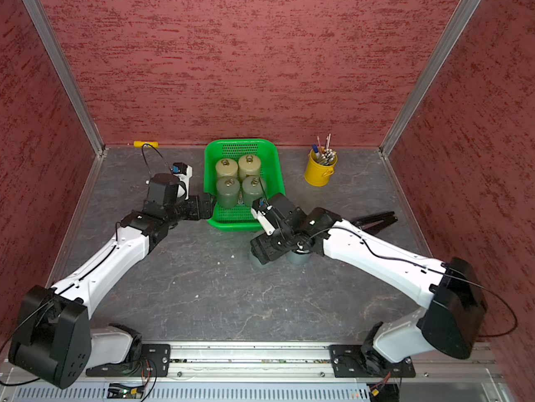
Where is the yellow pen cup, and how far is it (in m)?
(316, 173), 1.061 m
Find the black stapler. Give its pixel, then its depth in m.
(382, 219), 0.998 m
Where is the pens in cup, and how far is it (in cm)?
(325, 156), 97.6 cm
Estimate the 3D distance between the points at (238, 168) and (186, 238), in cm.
29.7
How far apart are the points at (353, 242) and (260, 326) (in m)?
0.43
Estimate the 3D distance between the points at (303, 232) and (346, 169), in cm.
69.5
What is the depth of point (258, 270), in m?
0.91
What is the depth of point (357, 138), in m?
1.24
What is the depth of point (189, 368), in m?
0.74
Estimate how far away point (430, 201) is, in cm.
100.5
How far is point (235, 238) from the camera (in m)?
0.98
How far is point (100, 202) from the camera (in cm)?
106.4
